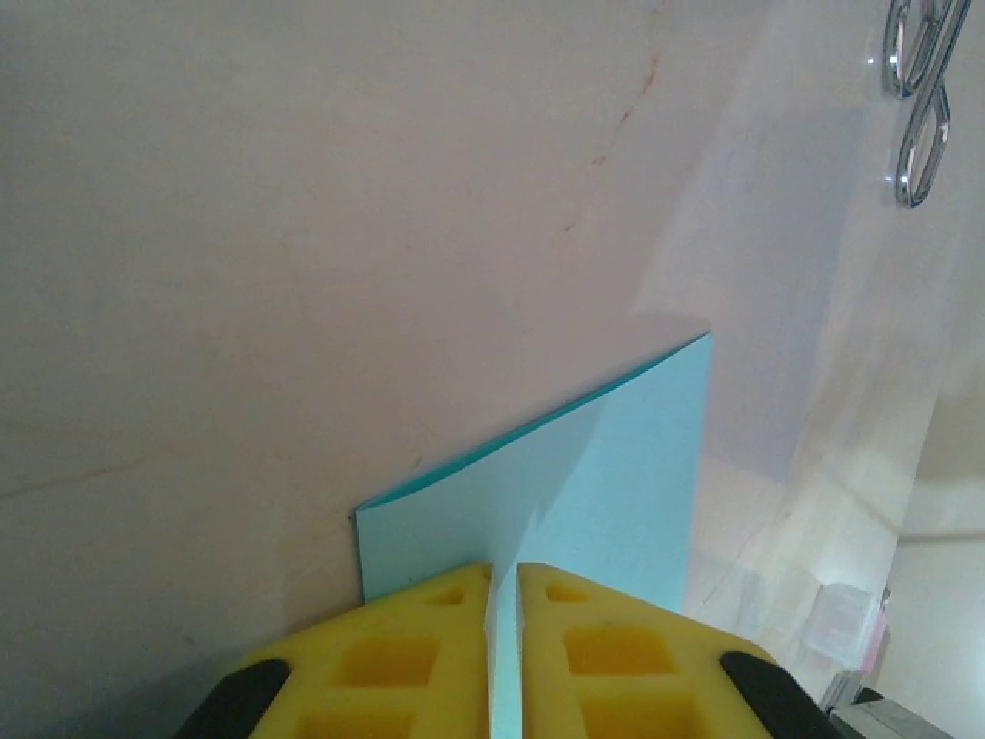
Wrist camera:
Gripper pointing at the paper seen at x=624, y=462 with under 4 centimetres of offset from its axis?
yes
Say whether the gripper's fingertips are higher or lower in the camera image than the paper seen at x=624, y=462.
lower
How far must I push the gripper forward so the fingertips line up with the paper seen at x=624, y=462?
3.3 centimetres
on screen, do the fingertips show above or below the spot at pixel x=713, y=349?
below
